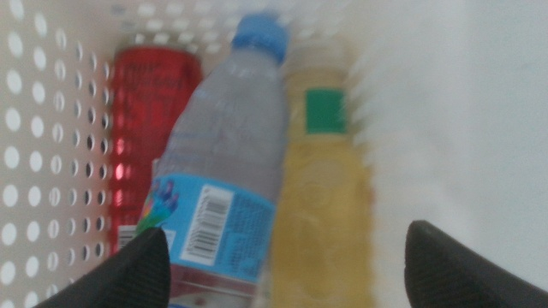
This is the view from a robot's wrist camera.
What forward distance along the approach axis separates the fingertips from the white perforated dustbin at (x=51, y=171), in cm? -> Estimated 8.8 cm.
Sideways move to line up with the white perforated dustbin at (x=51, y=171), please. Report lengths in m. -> 0.121 m left to line up with the white perforated dustbin at (x=51, y=171).
